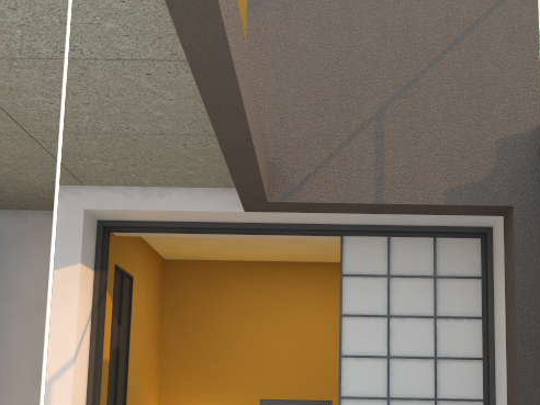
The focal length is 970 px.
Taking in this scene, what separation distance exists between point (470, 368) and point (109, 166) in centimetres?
260

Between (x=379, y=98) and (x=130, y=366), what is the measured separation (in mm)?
3109

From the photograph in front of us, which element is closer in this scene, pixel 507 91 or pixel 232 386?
pixel 507 91

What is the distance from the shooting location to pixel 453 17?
5776 millimetres

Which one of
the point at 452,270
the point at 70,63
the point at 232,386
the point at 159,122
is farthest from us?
the point at 232,386

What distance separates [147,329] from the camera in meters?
8.23

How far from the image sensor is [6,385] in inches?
259

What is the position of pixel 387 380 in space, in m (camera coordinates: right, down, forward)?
(0.75, 1.13, 6.11)

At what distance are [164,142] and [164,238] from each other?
3082 mm

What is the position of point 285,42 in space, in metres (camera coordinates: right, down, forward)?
(0.10, -0.96, 5.80)

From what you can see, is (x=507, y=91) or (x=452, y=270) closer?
(x=507, y=91)

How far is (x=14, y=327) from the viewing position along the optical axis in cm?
666

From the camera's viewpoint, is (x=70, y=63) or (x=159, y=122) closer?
(x=70, y=63)

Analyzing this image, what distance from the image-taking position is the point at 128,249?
290 inches

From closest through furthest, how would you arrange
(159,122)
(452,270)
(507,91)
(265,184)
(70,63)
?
(70,63) < (159,122) < (265,184) < (507,91) < (452,270)

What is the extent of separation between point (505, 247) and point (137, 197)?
2248 millimetres

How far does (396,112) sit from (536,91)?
0.83 meters

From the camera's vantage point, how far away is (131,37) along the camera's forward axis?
3.52 meters

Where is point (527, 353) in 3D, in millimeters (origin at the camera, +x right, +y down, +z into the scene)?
(1438, 846, 5355)

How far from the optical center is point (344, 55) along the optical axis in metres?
5.76

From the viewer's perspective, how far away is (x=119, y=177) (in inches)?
226

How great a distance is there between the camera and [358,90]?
5.71 m

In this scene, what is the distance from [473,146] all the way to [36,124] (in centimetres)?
248
